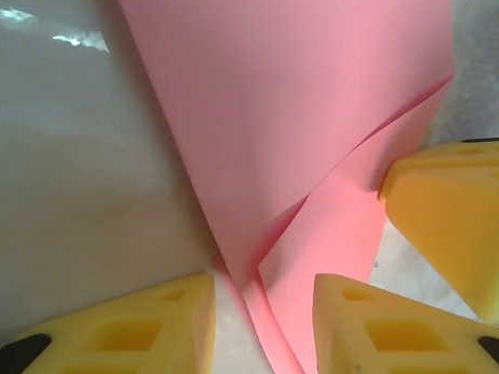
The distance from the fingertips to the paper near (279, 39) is 2.2 inches.
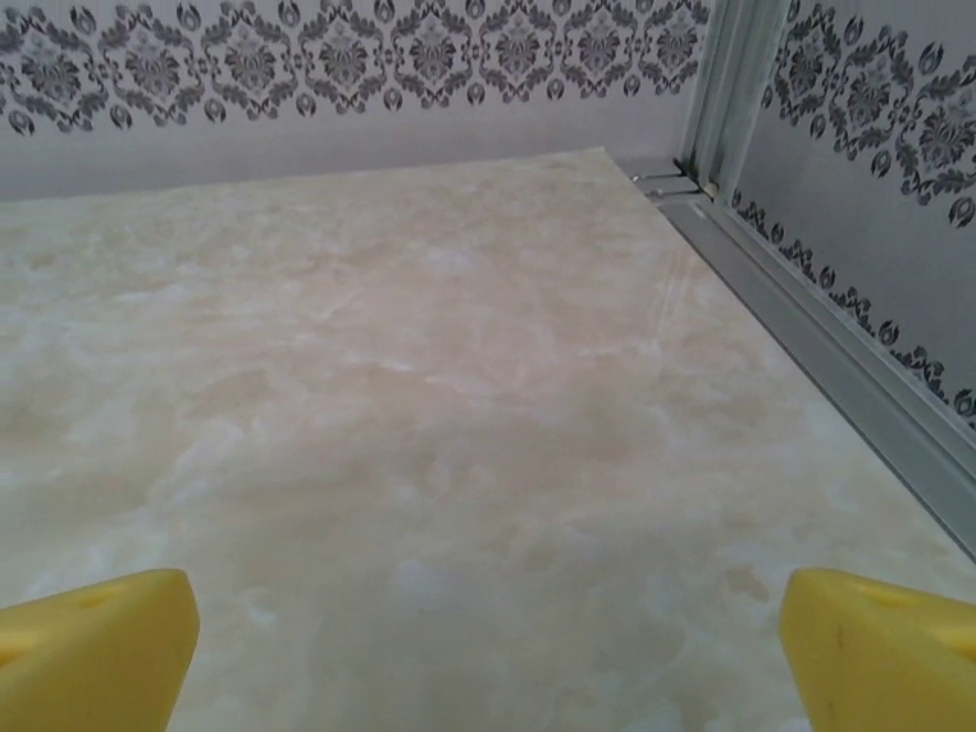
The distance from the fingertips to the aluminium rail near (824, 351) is 10.1 inches.
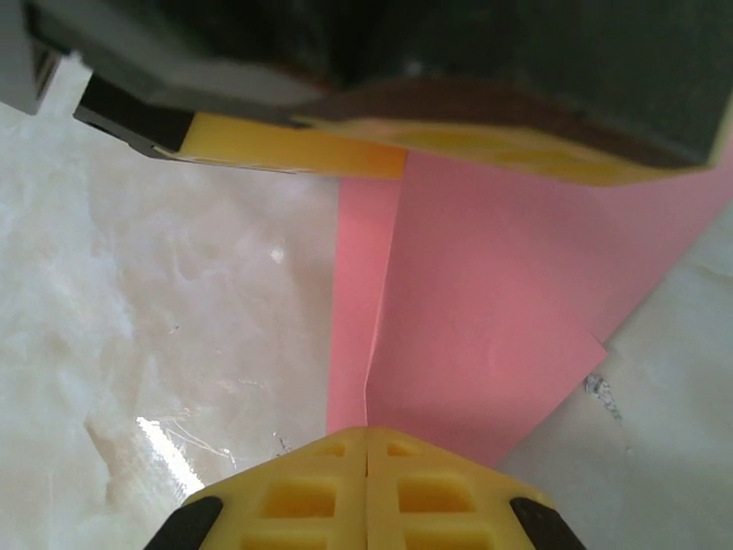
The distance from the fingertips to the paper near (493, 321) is 2.1 inches.
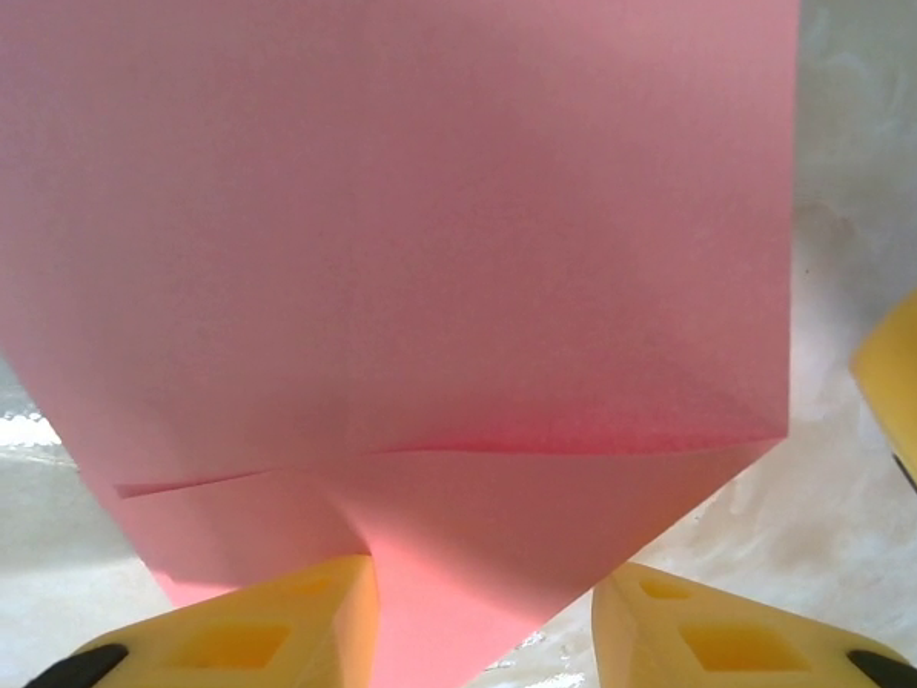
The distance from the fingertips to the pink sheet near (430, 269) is 2.0 inches.
